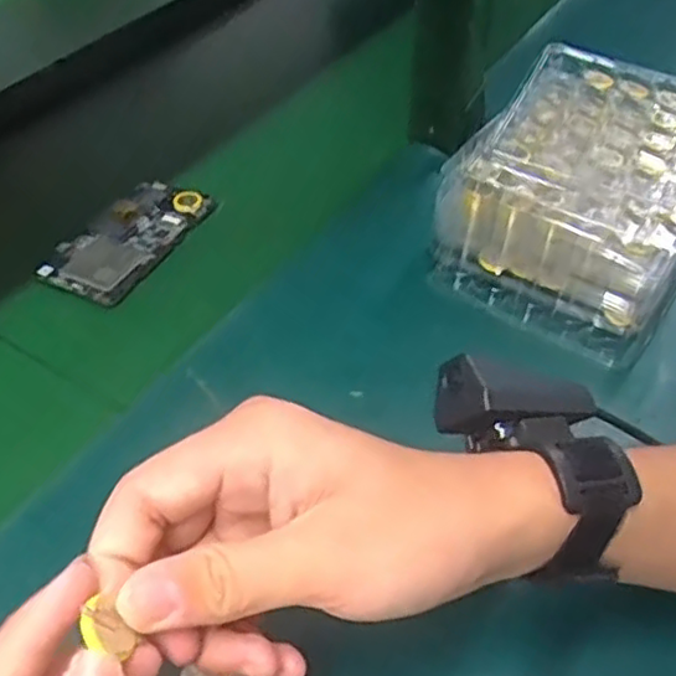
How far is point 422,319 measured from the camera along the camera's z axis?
48.1 centimetres

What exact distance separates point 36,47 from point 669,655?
98.0cm

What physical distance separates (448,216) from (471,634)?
0.251 meters

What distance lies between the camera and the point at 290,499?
9.83 inches

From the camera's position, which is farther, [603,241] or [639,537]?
[603,241]

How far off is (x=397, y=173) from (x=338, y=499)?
0.363m

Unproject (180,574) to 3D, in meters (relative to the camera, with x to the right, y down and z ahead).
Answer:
(-0.048, 0.073, 0.237)

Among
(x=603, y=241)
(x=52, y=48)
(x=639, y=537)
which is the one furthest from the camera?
(x=52, y=48)

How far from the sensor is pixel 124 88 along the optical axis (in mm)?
1042

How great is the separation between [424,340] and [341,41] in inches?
22.70

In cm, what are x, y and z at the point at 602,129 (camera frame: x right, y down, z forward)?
(17.2, -13.5, 49.4)

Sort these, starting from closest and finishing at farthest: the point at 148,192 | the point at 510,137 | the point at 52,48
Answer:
1. the point at 510,137
2. the point at 148,192
3. the point at 52,48

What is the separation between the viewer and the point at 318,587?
0.783ft

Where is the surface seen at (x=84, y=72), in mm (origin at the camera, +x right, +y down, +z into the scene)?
(-329, -346, 1022)

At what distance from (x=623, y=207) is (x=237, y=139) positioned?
741 mm

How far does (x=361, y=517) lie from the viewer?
24.5 cm

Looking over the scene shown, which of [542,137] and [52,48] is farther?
[52,48]

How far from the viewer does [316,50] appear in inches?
37.41

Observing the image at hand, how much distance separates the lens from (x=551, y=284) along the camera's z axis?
0.465 metres

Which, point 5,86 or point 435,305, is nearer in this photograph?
point 435,305

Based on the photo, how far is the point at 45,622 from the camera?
216 mm

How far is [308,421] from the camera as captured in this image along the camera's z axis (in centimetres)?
26.4

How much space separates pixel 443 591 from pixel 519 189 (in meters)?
0.273
